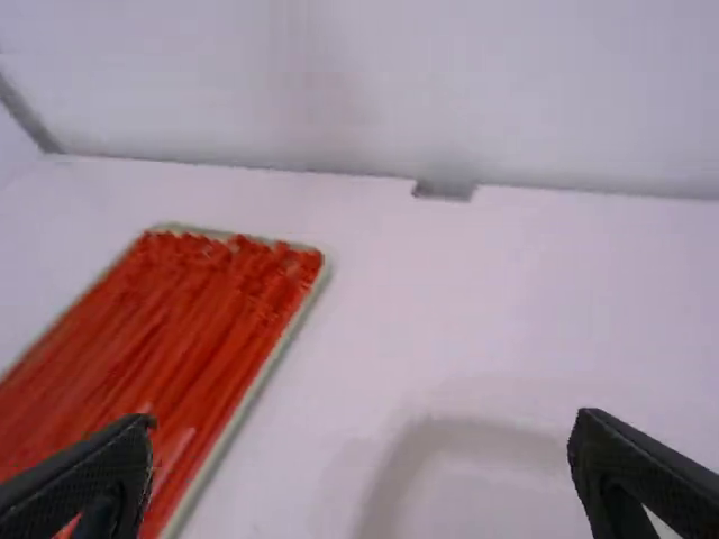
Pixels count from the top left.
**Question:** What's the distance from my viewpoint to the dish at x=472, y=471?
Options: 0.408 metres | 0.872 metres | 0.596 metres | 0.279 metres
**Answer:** 0.279 metres

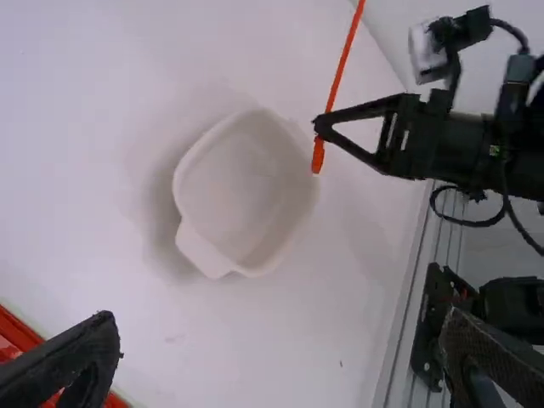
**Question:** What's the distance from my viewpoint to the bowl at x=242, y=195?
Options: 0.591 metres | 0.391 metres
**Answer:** 0.391 metres

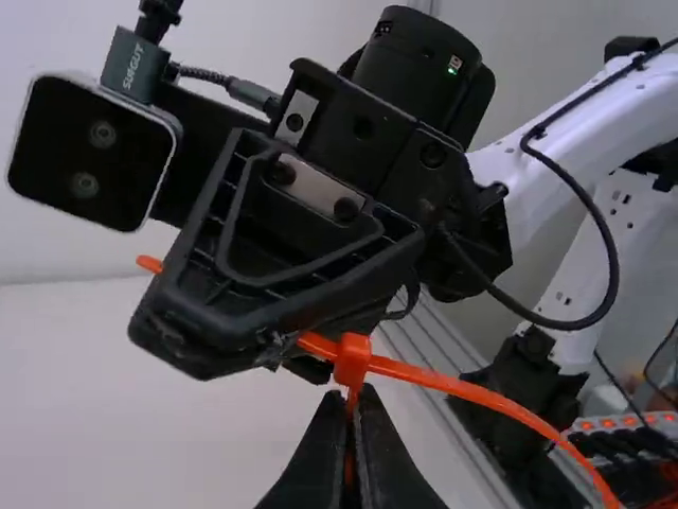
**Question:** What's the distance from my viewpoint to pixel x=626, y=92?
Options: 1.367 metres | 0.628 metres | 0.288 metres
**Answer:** 0.288 metres

